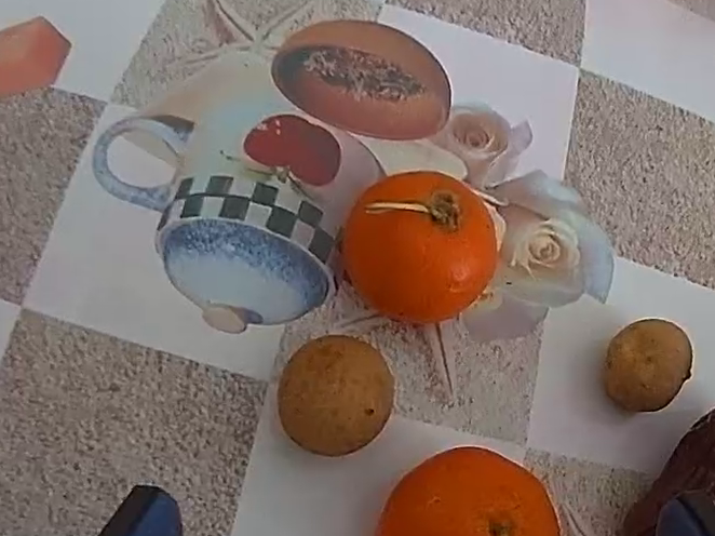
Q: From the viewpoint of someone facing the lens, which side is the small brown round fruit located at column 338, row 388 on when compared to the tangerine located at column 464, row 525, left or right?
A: Right
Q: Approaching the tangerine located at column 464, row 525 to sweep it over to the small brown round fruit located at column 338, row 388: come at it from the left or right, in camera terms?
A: Right
